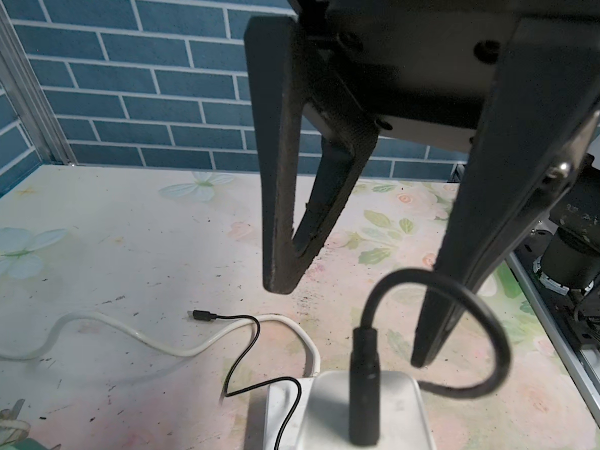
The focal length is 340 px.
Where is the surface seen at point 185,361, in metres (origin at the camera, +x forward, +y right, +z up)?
(0.337, -0.107, -0.123)

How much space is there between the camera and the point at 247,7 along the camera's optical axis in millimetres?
556

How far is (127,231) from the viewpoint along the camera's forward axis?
0.50 m

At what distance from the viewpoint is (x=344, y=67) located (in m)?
0.13

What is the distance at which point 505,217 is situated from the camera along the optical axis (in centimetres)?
7.2

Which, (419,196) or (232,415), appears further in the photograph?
(419,196)

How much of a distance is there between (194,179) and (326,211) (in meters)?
0.51

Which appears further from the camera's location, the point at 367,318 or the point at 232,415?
the point at 232,415

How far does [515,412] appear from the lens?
268 millimetres

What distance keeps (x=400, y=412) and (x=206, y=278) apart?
373mm

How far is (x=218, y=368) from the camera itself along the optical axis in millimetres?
327

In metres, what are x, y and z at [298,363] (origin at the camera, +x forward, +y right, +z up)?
(0.325, 0.000, -0.128)

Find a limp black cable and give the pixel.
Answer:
(500,355)

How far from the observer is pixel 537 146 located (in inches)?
2.62

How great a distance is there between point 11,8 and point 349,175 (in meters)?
0.66

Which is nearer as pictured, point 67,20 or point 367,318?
point 367,318

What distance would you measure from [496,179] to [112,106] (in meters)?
0.70

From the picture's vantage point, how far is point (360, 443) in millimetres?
69
